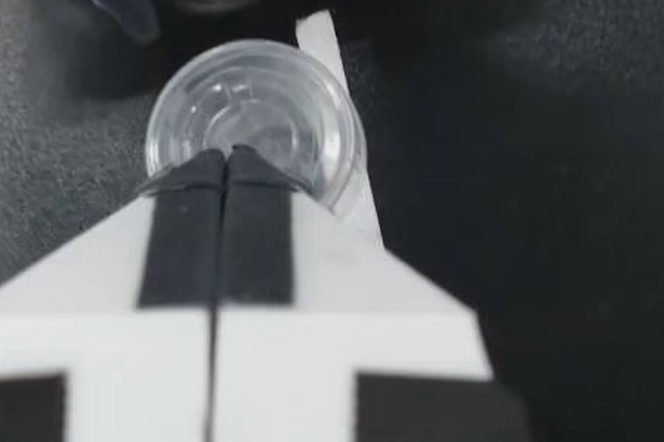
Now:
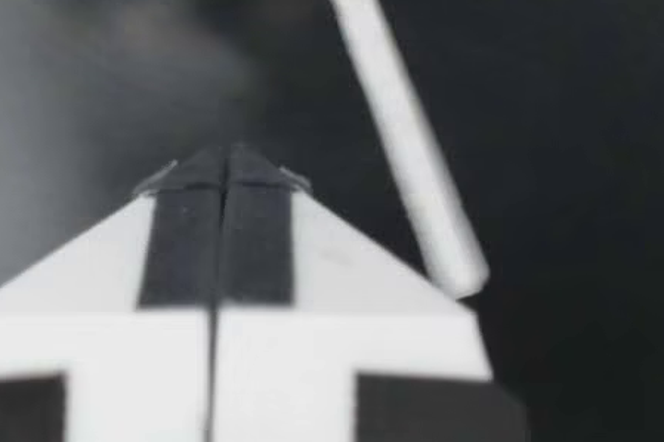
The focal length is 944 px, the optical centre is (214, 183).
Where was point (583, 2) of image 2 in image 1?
[638, 359]
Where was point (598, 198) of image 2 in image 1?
out of view
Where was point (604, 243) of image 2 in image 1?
out of view
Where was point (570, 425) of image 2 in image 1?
out of view
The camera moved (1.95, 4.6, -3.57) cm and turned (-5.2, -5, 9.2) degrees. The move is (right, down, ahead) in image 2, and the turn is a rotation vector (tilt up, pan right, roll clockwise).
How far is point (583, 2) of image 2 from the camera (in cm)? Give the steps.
Same point in image 1: (638, 359)
Lens distortion: small
Without the rotation = (638, 359) rotated by (5.2, 5, -9.2) degrees = (753, 199)
Shift in y = 199 - 2 = 197 px
Pixels from centre = 199 - 183 = 16 px
Depth = (focal length × move down - pixels from centre × move ahead) / shift = (944 × 4.6 - 16 × (-3.57)) / 197 = (4342.4 - (-57.12)) / 197 = 4399.52 / 197 = 22.3 cm
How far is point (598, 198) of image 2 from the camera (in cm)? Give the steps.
Same point in image 1: out of view, so can't triangulate
Depth by eye ≈ 21.7 cm
